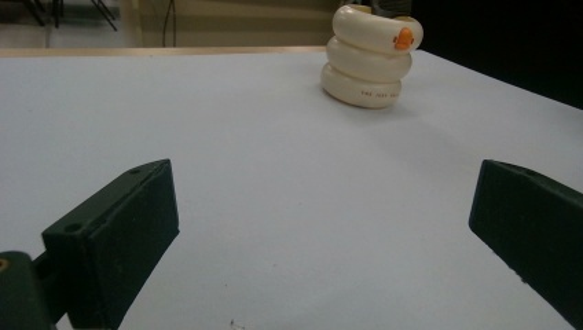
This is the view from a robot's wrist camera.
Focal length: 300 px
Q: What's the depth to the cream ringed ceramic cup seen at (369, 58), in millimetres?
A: About 320 mm from the camera.
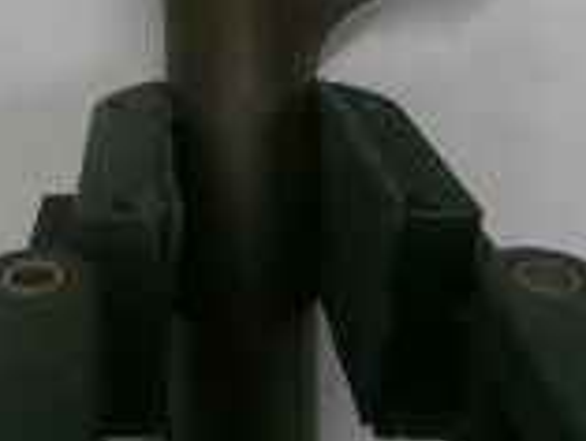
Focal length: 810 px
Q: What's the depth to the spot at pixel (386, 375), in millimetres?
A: About 80 mm from the camera.
